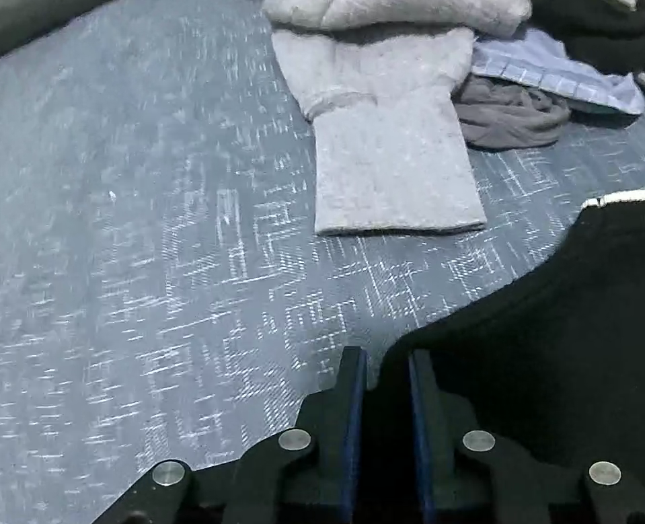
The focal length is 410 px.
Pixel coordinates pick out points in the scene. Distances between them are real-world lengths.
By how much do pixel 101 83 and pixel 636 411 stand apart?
1.224 ft

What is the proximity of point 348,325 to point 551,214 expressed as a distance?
11.2cm

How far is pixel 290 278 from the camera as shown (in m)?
0.18

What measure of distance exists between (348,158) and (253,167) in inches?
2.00

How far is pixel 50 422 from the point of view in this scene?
0.15m

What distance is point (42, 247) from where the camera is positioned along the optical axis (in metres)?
0.20

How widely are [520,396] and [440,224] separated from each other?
0.261 ft

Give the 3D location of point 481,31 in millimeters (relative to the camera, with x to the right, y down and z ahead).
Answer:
(82, -126, 190)

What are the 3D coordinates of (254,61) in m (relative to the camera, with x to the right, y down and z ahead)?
(-0.048, -0.129, 0.249)

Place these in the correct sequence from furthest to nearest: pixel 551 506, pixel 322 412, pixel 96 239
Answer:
pixel 96 239
pixel 322 412
pixel 551 506

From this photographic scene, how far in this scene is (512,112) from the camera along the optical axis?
0.623 ft

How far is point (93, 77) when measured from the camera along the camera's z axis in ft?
0.89

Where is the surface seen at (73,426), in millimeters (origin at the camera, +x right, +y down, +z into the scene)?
(-115, 73, 153)

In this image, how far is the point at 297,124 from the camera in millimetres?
215

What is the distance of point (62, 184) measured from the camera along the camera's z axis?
22.1 centimetres

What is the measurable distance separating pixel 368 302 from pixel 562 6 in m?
0.21

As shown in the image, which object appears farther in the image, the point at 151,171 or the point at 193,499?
the point at 151,171

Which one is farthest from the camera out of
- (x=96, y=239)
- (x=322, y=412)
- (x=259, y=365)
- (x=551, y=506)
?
(x=96, y=239)

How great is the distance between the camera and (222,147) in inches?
8.47

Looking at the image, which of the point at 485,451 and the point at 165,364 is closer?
the point at 485,451

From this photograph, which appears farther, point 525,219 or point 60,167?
point 60,167

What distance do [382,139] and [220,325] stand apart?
11.1 centimetres

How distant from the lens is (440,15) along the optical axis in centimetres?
18.9
